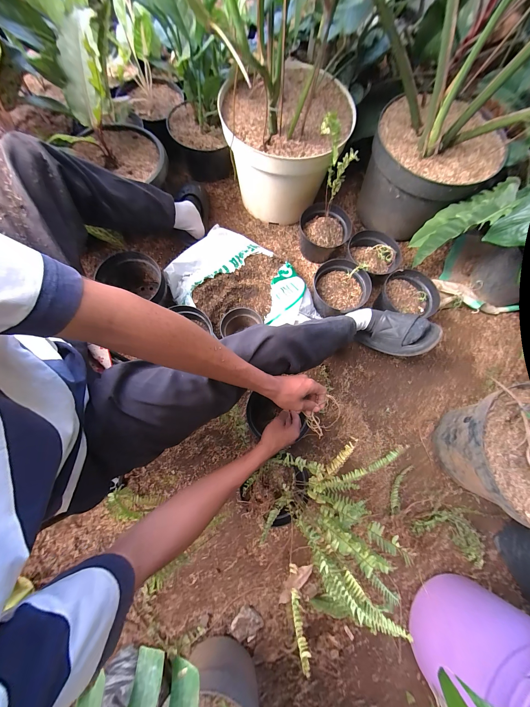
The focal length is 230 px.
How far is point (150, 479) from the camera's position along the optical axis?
660 mm

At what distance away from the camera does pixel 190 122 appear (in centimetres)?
81.6

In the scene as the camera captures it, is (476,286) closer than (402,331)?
No

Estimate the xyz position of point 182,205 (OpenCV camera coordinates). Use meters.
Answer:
(-0.270, -0.486, 0.761)

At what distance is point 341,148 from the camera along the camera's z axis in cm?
64.8

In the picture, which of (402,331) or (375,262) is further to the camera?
(375,262)

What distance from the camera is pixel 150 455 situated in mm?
392

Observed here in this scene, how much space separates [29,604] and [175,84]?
1.43 metres

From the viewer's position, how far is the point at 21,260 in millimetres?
184

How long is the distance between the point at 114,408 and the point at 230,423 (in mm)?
408

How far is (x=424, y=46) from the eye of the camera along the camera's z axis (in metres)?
0.72

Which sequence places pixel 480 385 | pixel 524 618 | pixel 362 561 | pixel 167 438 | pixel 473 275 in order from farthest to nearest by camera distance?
pixel 473 275
pixel 480 385
pixel 524 618
pixel 362 561
pixel 167 438

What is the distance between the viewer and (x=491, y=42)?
621 millimetres

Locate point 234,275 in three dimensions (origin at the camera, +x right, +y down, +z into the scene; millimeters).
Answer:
(-100, -257, 770)

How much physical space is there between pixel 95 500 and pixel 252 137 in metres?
0.91

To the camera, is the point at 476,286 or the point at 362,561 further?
the point at 476,286

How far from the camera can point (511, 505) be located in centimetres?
49.2

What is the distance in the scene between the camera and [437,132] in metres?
0.59

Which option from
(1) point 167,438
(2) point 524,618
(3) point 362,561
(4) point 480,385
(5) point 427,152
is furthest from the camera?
(4) point 480,385

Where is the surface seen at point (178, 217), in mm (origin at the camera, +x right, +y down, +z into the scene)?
(-279, -441, 753)

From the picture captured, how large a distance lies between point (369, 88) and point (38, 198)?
95.7 centimetres

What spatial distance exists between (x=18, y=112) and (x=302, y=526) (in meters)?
1.40

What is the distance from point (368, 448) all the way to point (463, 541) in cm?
33.1
